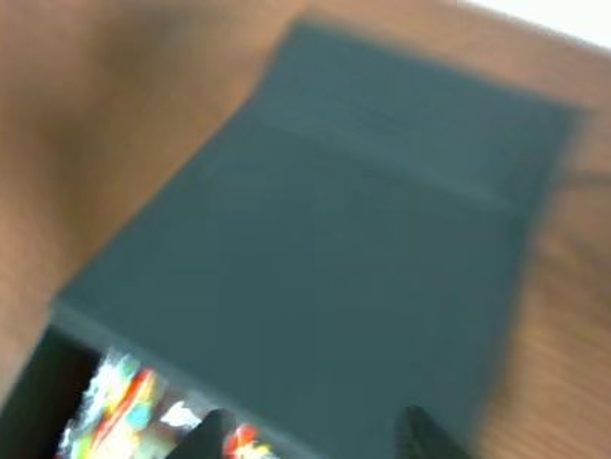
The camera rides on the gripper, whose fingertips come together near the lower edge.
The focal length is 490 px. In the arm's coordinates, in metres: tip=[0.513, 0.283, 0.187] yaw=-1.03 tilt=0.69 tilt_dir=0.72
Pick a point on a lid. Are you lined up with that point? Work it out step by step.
Lid: pixel (302, 283)
Going straight down, the gripper lands at: (349, 414)
Offset right in the image: about -0.024 m
Offset up in the image: about 0.062 m
Image right, in the arm's axes = (cos(yaw), sin(yaw)) = (cos(-1.03), sin(-1.03)) = (0.515, -0.857)
Image up, in the arm's axes = (-sin(yaw), cos(yaw)) = (0.857, 0.515)
Move = offset right * image right + offset up * image up = -0.024 * (0.515, -0.857) + 0.062 * (0.857, 0.515) = (0.041, 0.052) m
Target = tip + move = (0.513, 0.283) + (0.041, 0.052) = (0.554, 0.335) m
Distance to move = sqrt(0.041^2 + 0.052^2) = 0.066 m
Lined up (within 0.02 m)? 0.066 >= 0.02, so no
